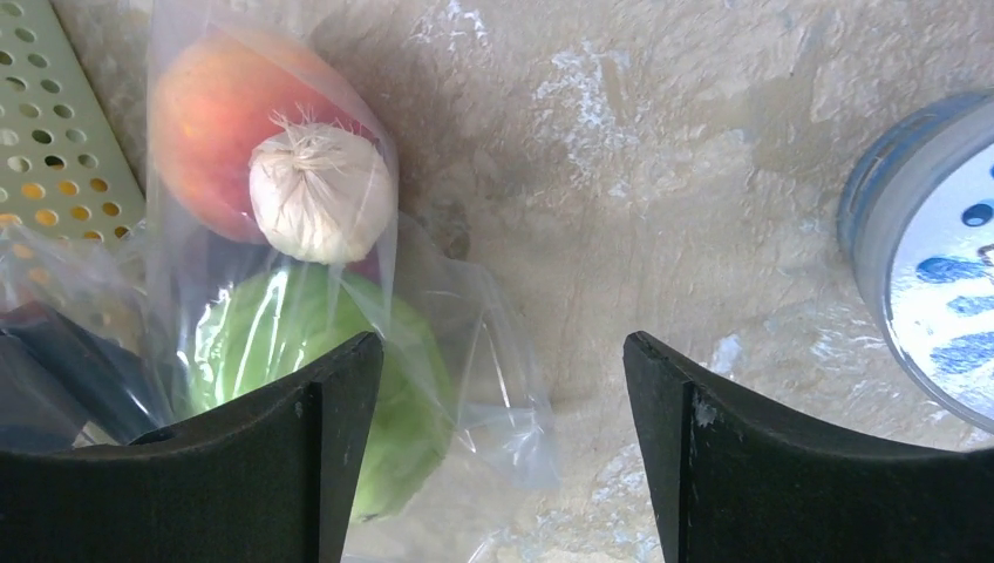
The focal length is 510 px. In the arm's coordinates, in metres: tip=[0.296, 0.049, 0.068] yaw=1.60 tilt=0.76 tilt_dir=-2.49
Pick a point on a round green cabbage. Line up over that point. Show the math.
Round green cabbage: at (287, 316)
Going straight down, the gripper lands at: (575, 289)
Offset right in the image ~ -0.061 m
Offset up in the image ~ 0.006 m (measured parallel to the ground, though from here the point appears below the landing spot)
Image right, in the arm's axes = (cos(yaw), sin(yaw)) = (cos(1.60), sin(1.60)) = (-0.029, 1.000)
Image up, in the arm's axes = (-sin(yaw), cos(yaw)) = (-1.000, -0.029)
Move = offset right * image right + offset up * image up = -0.061 * (-0.029, 1.000) + 0.006 * (-1.000, -0.029) = (-0.004, -0.061) m
New position = tip + move = (0.296, 0.049) + (-0.004, -0.061) = (0.292, -0.012) m
Length of the move = sqrt((-0.004)**2 + (-0.061)**2) = 0.061 m
Lined up to begin with (within 0.02 m)? 0.061 >= 0.02, so no
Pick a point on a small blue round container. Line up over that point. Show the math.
Small blue round container: at (916, 208)
Going straight down, the gripper lands at: (575, 289)
Offset right in the image ~ 0.089 m
Offset up in the image ~ 0.046 m
Image right, in the arm's axes = (cos(yaw), sin(yaw)) = (cos(1.60), sin(1.60)) = (-0.029, 1.000)
Image up, in the arm's axes = (-sin(yaw), cos(yaw)) = (-1.000, -0.029)
Move = offset right * image right + offset up * image up = 0.089 * (-0.029, 1.000) + 0.046 * (-1.000, -0.029) = (-0.049, 0.088) m
New position = tip + move = (0.296, 0.049) + (-0.049, 0.088) = (0.247, 0.137) m
Length of the move = sqrt((-0.049)**2 + 0.088**2) = 0.101 m
Lined up to begin with (within 0.02 m)? 0.101 >= 0.02, so no
